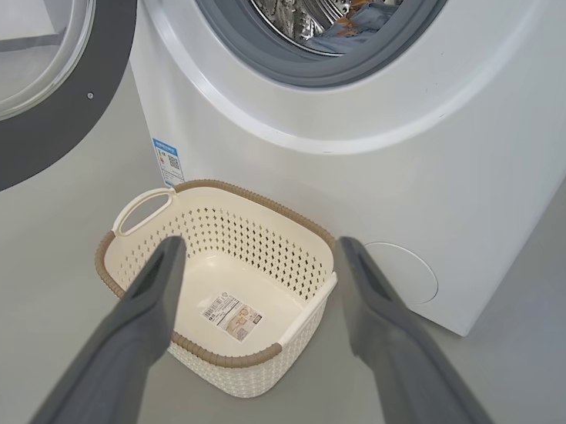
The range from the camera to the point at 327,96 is 41 cm.
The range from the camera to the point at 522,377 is 48 cm.
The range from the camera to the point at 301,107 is 44 cm.
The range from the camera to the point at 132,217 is 51 cm.
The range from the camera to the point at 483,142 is 33 cm.
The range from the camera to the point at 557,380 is 48 cm.
